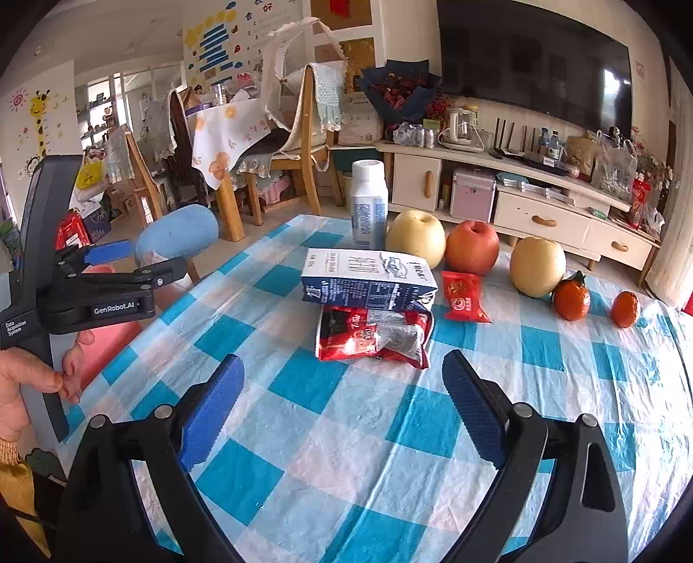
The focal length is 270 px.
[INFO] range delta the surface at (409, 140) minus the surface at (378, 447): 96.2 cm
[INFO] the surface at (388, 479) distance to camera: 15.0 cm
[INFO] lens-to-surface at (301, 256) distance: 39.2 cm
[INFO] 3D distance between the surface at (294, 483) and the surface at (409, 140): 134.5 cm
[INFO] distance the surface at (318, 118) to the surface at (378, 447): 133.9 cm
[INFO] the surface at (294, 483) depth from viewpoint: 15.0 cm
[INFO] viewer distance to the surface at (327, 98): 107.8 cm
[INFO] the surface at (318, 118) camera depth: 112.3 cm
